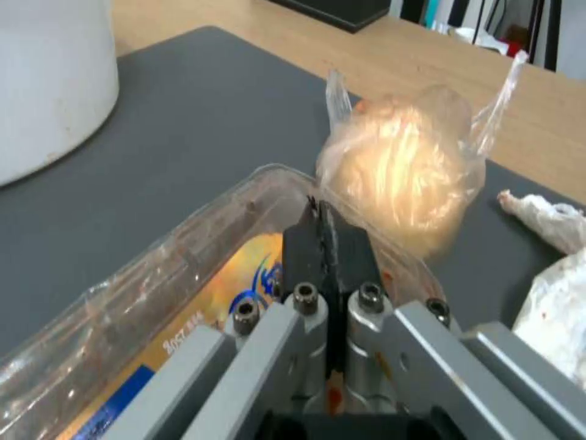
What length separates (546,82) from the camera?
33.5cm

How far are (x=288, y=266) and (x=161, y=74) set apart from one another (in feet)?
0.785

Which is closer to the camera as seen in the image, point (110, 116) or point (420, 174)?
point (420, 174)

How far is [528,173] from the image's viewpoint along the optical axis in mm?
229

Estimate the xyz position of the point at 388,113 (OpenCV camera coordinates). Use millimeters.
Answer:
(52, -43, 165)

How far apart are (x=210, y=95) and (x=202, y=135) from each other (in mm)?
49

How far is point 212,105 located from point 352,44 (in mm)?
197

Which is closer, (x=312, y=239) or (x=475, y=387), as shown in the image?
(x=475, y=387)

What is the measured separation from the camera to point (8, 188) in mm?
182

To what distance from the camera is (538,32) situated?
1.926 m

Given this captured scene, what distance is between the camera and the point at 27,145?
0.606 feet

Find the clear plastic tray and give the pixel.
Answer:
[152,293]

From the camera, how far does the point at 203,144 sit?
0.221 metres

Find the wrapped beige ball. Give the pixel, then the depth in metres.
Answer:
(396,170), 0.157 metres

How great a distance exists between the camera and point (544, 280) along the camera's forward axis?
0.145m

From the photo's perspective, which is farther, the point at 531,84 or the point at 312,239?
the point at 531,84

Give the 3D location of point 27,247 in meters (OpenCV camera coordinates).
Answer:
(-0.144, 0.012, 0.159)

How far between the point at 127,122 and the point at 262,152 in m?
0.109

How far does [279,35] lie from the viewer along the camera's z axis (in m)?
0.363
